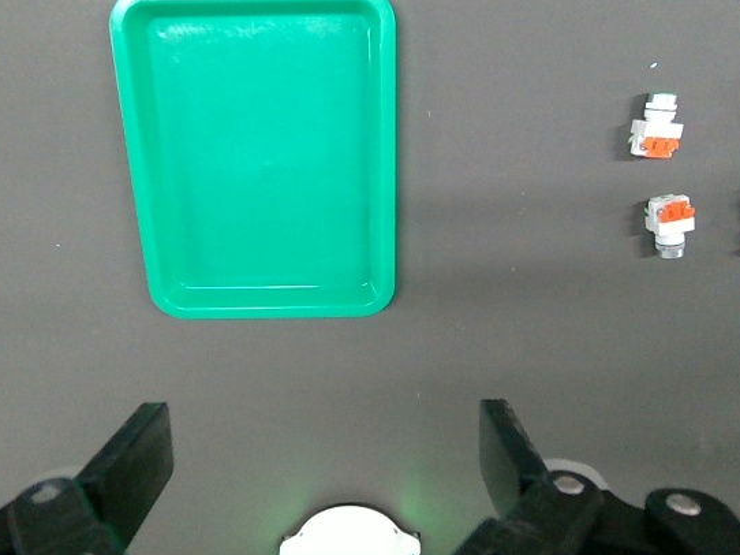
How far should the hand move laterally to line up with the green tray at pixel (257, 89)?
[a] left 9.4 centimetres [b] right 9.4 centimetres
[a]
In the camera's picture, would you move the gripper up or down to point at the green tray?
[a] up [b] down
[a]
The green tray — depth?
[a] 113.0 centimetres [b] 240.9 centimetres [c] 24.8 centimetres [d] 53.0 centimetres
[d]
